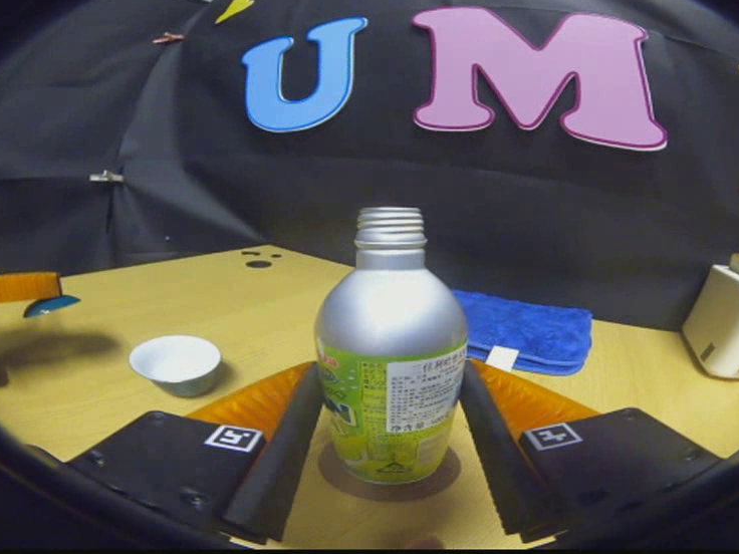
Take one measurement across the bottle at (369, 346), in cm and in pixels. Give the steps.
True span ≈ 5.9 cm
Edges: (315, 346), (466, 346)
Span in the image = 466 − 315 = 151 px
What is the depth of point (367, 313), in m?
0.106
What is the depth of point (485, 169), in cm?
39.7
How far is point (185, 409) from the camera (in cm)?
18.1
